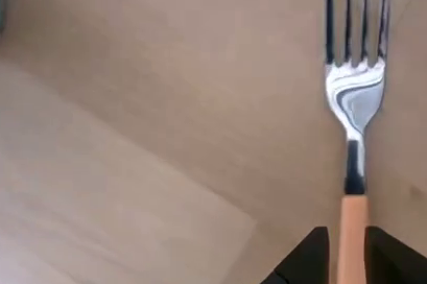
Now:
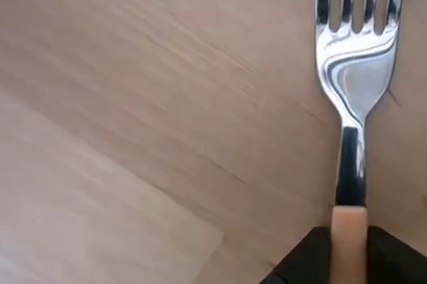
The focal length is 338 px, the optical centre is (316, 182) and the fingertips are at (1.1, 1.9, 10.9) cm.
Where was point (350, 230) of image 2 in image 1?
[356, 215]
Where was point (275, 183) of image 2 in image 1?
[296, 180]
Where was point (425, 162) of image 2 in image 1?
[411, 160]
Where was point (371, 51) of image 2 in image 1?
[368, 83]
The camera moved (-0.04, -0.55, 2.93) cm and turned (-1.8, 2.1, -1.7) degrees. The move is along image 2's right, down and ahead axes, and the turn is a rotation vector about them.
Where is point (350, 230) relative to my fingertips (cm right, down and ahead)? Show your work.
Match in image 1: (356, 215)
Lens distortion: small
Corrected for the turn = (356, 215) rotated by (1.8, -2.1, 1.7) degrees = (343, 205)
Parallax in y = 205 − 230 = -25 px
Pixels from centre = 205 − 182 = 23 px
Depth = (focal length × move down − pixels from centre × move ahead) ÷ parallax = (338 × (-0.55) − 23 × 2.93) ÷ (-25) = (-185.9 − 67.39) ÷ (-25) = -253.29 ÷ (-25) = 10.1 cm
Right of the camera = (x − centre x) × depth ÷ focal length = (350 − 316) × 10.1 ÷ 338 = 1.0 cm
Down from the camera = (y − centre y) × depth ÷ focal length = (230 − 182) × 10.1 ÷ 338 = 1.4 cm
From the fingertips = (right, down, depth) − fingertips = (1.0, 1.4, 10.1) − (1.1, 1.9, 10.9) = (-0.1, -0.5, -0.8) cm
If I closed now, would that point be between the fingertips? yes
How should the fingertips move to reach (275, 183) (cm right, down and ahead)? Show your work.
Match in image 1: (296, 180)
Lens distortion: small
Corrected for the turn = (296, 180) rotated by (1.8, -2.1, 1.7) degrees = (284, 169)
Parallax in y = 169 − 183 = -14 px
Pixels from centre = 169 − 182 = -13 px
Depth = (focal length × move down − pixels from centre × move ahead) ÷ parallax = (338 × (-0.55) − (-13) × 2.93) ÷ (-14) = (-185.9 − (-38.09)) ÷ (-14) = -147.81 ÷ (-14) = 10.6 cm
Right of the camera = (x − centre x) × depth ÷ focal length = (275 − 316) × 10.6 ÷ 338 = -1.3 cm
Down from the camera = (y − centre y) × depth ÷ focal length = (183 − 182) × 10.6 ÷ 338 = 0.0 cm
From the fingertips = (right, down, depth) − fingertips = (-1.3, 0.0, 10.6) − (1.1, 1.9, 10.9) = (-2.4, -1.9, -0.3) cm
If I closed now, would that point be between the fingertips? no
